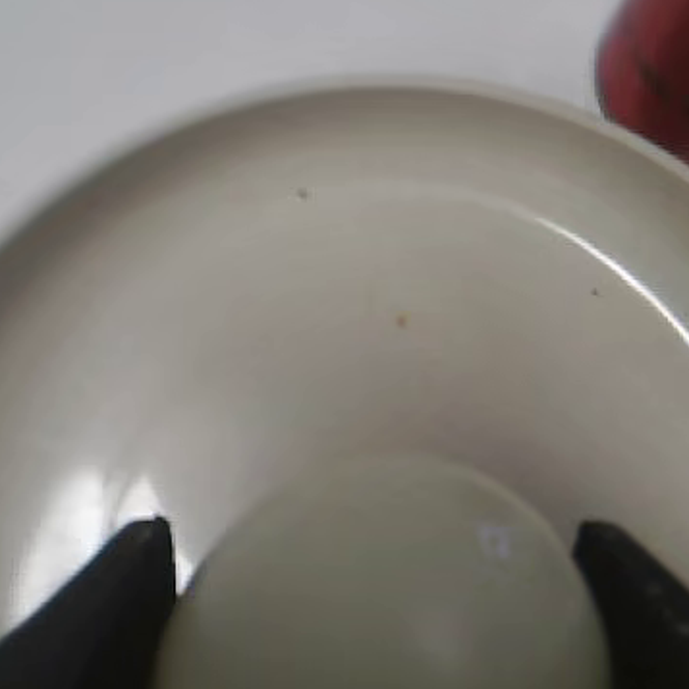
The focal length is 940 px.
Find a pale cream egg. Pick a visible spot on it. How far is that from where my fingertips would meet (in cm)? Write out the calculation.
Where the fingertips would meet: at (372, 602), depth ≈ 12.0 cm
Pale cream egg: at (381, 662), depth ≈ 9.0 cm
Ahead = object depth - fingertip depth = 9.0 - 12.0 = -3.0 cm
Right of the fingertips ≈ 0.0 cm
Down from the fingertips ≈ -0.3 cm
Straight-line distance = √(ahead² + right² + down²) = √((-3.0)² + 0.0² + (-0.3)²) = 3.0 cm
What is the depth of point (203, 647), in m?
0.095
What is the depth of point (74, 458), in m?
0.201
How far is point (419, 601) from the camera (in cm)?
9.3
